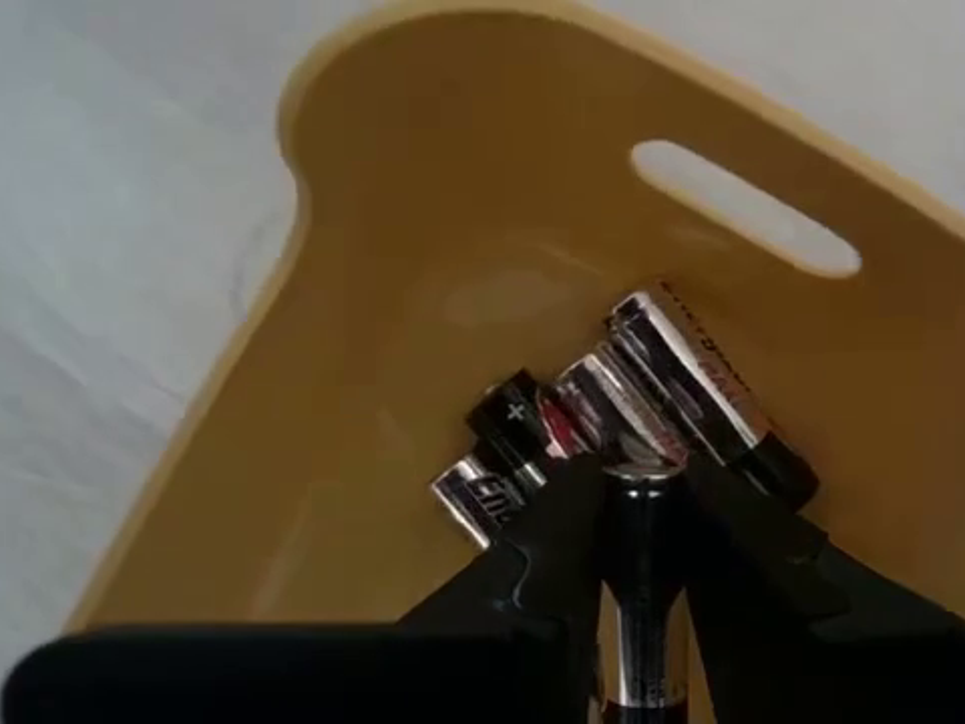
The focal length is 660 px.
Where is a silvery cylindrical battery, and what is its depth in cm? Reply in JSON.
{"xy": [660, 338], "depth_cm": 11.3}
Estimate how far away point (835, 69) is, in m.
0.128
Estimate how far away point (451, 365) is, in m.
0.119
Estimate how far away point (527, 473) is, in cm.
11.2
